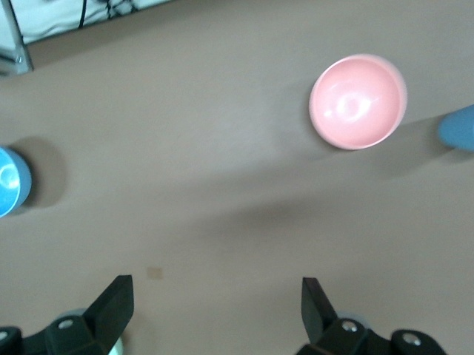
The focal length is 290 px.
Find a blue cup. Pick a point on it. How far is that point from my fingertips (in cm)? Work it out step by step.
Where the fingertips would meet: pixel (220, 282), depth ≈ 16.4 cm
Blue cup: pixel (456, 126), depth ≈ 41.8 cm
Forward = object depth - fingertip depth = 41.8 - 16.4 = 25.4 cm
Right of the fingertips ≈ 33.2 cm
Down from the fingertips ≈ -13.7 cm
Distance = √(forward² + right² + down²) = √(25.4² + 33.2² + (-13.7)²) = 44.0 cm
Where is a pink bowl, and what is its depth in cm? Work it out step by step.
Pixel: (358, 100)
Opposite edges: (333, 64), (383, 139)
Span in the image = √((383 - 333)² + (139 - 64)²) = 90 px
Real span ≈ 13.5 cm
Depth = focal length × real span / span in the image = 290 × 13.5 / 90 = 43.5 cm
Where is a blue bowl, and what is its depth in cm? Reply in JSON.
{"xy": [15, 174], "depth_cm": 51.6}
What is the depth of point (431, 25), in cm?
45.3
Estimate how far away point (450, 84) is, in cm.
46.1
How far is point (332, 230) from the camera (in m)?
0.50
